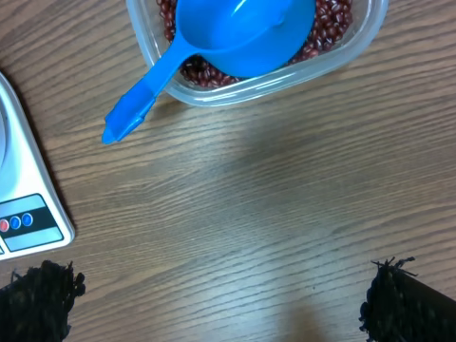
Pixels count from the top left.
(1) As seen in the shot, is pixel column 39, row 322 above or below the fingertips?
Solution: below
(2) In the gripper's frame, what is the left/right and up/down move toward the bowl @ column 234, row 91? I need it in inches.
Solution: right by 0.2 inches, up by 1.3 inches
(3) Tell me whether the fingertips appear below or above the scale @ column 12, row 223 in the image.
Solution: below
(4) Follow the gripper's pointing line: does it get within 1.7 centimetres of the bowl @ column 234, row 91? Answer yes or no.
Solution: no
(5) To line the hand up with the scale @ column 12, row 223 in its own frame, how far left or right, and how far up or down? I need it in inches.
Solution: left by 8.5 inches, down by 4.2 inches
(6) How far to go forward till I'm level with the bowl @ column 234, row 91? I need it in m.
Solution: 0.141 metres
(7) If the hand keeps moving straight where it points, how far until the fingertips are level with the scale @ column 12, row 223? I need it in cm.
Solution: 18.6 centimetres
